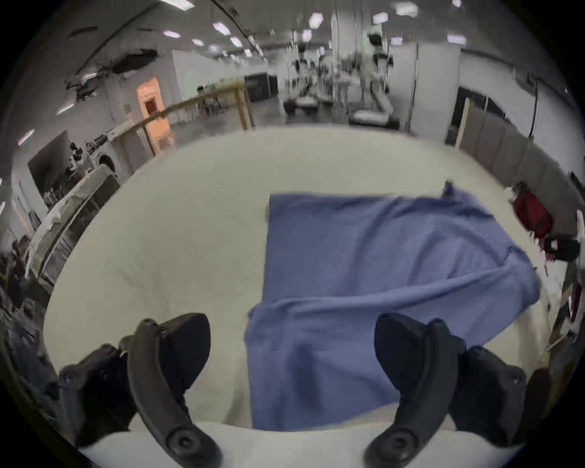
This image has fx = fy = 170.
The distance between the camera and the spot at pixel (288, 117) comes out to 298.3 centimeters.
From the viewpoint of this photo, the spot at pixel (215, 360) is 15.6 centimeters away.
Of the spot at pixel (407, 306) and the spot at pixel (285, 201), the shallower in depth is the spot at pixel (407, 306).
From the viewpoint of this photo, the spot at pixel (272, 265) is 24.4 centimeters away.
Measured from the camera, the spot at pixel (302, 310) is 19.6 centimeters away.
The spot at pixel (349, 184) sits 38.3 centimeters from the camera.
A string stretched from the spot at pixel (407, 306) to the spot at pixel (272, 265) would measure 19.6 centimeters.
